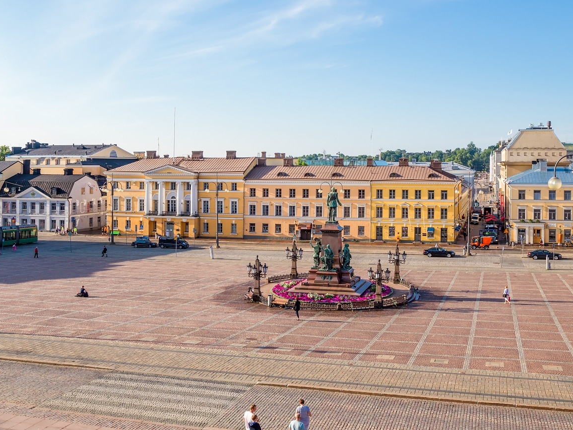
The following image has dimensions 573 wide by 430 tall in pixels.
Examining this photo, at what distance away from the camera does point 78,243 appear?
80.1 m

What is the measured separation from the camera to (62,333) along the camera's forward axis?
31511 mm

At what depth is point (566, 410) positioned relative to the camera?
19.6 m

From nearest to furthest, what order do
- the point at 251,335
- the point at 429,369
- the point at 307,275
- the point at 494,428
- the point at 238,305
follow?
1. the point at 494,428
2. the point at 429,369
3. the point at 251,335
4. the point at 238,305
5. the point at 307,275

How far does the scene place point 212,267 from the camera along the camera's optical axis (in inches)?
2263

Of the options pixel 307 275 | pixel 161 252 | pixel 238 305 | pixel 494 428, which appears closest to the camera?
pixel 494 428

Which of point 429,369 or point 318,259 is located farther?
point 318,259

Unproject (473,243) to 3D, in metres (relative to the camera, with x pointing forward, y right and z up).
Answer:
(73.69, 24.82, -3.75)

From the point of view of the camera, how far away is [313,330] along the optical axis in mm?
32348

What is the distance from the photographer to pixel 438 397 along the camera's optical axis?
825 inches

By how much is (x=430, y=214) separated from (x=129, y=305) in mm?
48101

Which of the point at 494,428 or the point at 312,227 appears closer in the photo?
the point at 494,428

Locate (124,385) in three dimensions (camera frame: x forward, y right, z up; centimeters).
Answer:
(2284, -635, -671)

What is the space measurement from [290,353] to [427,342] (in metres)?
7.29

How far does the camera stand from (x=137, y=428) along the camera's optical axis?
18.7m

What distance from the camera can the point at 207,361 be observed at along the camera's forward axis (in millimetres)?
26047

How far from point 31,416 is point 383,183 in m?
62.3

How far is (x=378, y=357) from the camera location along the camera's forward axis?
2671cm

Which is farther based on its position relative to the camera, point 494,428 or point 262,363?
point 262,363

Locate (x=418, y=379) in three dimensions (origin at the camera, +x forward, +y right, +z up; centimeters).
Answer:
(2326, 547, -680)

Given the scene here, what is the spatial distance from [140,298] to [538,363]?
88.9 ft

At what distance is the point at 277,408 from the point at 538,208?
209ft

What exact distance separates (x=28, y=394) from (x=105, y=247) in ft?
149
